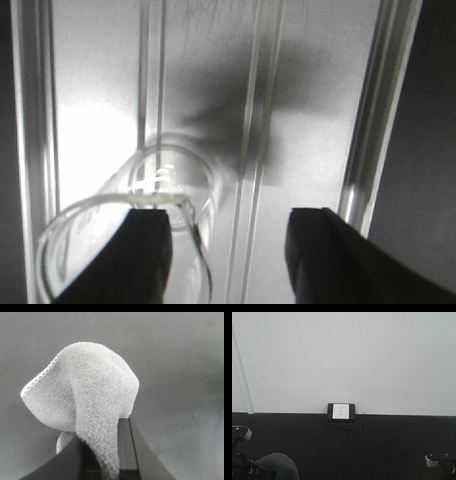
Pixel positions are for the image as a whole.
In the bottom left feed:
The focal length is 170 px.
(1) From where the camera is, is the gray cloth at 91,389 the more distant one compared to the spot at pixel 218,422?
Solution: nope
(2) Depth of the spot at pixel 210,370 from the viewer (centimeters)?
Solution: Somewhere near 41.6 cm.
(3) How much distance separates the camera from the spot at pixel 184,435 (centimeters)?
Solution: 34.2 cm or so.
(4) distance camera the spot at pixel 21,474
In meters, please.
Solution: I'd say 0.259 m.
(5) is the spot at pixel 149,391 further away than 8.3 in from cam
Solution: yep
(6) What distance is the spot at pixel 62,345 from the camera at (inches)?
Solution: The camera is 13.7 in from the spot at pixel 62,345.
